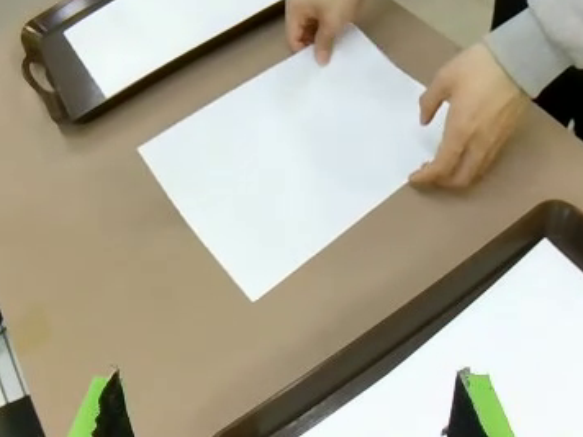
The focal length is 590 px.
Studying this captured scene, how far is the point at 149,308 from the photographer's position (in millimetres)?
549

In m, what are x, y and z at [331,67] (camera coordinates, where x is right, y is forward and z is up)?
(0.047, 0.674, 0.175)

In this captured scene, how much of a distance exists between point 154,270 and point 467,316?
0.299 metres

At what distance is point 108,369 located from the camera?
523 mm

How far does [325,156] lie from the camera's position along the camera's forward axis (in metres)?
0.606

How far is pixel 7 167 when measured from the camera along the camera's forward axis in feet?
2.285

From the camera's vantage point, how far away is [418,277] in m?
0.515

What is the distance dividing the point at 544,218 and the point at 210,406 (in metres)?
0.337

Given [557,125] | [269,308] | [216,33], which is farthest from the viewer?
[216,33]

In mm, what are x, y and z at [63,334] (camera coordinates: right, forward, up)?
(-227, 552, -116)

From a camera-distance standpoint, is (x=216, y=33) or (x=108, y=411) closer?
(x=108, y=411)

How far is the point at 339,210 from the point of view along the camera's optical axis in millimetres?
569

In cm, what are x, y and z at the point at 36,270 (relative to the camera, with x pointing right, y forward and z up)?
(-27.6, 60.0, -5.7)

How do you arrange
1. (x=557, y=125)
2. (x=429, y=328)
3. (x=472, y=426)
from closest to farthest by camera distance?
(x=472, y=426) < (x=429, y=328) < (x=557, y=125)

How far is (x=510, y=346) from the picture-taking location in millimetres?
460

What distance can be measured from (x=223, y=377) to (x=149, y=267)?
0.466 feet

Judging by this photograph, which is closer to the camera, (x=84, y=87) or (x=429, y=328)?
(x=429, y=328)

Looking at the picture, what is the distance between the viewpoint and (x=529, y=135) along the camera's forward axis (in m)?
0.573

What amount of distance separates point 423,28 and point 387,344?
402 millimetres

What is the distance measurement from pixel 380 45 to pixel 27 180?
0.461m

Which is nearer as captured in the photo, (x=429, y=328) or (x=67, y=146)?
(x=429, y=328)

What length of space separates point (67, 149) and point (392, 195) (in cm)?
39.7

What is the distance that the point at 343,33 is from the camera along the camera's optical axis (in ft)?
2.306
